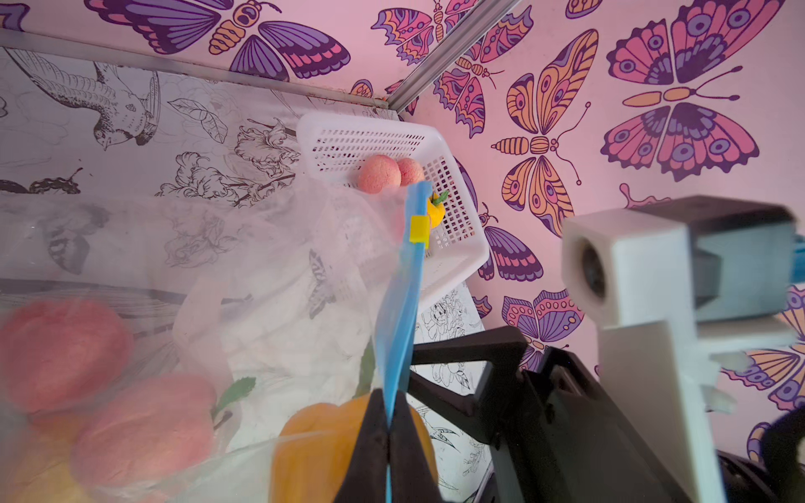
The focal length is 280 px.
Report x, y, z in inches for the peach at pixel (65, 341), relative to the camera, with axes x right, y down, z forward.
-8.6, 2.4, 7.5

